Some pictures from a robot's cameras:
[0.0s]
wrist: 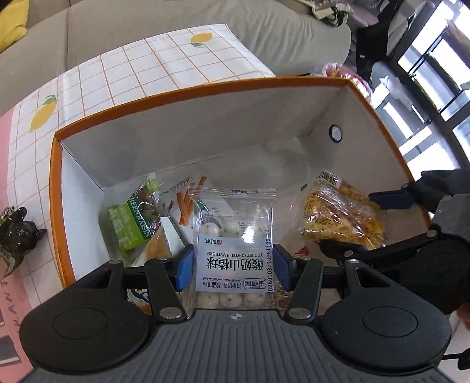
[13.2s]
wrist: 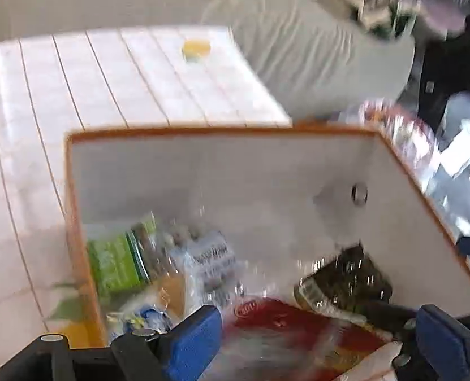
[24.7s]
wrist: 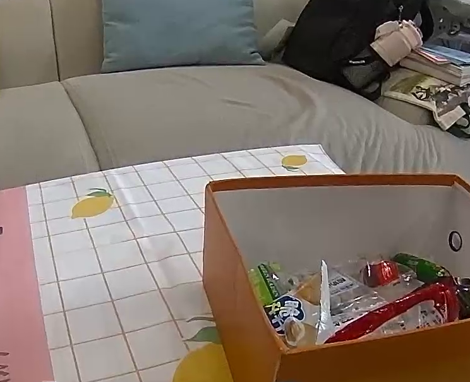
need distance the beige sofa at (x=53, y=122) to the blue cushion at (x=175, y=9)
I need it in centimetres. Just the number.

54.6

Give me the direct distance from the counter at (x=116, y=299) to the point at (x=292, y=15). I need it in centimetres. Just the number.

120.3

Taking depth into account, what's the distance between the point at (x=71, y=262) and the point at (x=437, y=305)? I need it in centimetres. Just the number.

37.9

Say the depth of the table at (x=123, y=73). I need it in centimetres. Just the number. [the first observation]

29.2

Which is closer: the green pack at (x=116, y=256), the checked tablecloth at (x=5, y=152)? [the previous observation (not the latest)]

green pack

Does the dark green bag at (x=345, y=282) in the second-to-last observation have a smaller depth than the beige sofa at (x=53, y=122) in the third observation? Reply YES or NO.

YES

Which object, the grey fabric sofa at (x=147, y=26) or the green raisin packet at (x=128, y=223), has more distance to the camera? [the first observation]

grey fabric sofa

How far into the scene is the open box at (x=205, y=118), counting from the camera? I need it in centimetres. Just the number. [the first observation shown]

18.3

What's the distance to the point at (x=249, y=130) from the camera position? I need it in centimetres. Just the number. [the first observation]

23.5

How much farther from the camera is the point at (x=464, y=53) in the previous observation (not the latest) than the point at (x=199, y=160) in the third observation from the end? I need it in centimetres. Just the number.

83.9

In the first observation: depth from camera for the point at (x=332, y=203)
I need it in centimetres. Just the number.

17.9

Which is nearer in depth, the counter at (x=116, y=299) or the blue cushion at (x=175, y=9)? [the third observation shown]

counter

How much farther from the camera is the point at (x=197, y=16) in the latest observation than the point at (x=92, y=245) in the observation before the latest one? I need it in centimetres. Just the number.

94.0

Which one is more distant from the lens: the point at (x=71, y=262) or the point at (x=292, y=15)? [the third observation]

point at (x=292, y=15)

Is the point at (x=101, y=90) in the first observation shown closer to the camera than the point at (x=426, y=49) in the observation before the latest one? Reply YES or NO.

YES

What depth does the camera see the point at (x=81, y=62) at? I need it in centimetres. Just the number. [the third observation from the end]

30.5

